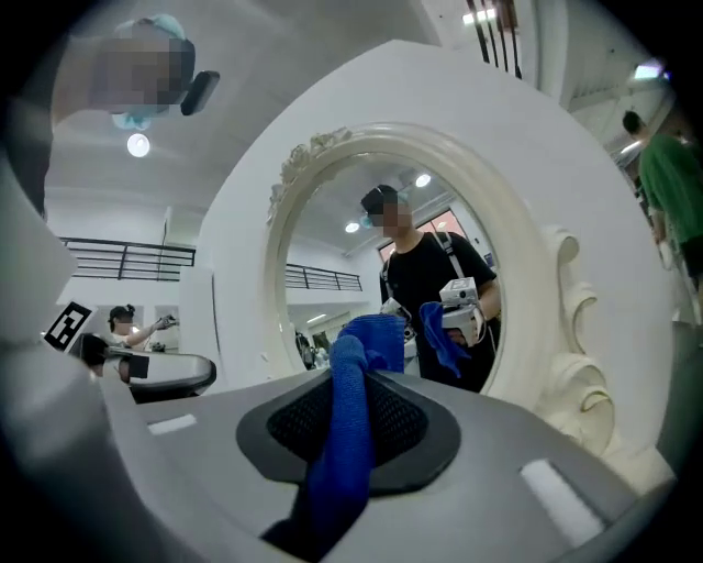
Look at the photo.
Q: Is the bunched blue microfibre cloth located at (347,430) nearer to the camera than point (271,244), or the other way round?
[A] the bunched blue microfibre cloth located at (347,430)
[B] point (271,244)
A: A
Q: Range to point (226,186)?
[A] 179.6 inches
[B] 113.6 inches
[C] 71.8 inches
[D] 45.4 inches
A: D
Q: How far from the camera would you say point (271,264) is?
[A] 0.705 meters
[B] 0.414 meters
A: B
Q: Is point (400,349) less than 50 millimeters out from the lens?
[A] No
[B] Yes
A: A
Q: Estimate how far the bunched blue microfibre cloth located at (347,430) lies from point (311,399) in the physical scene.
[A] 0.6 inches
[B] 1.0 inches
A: B
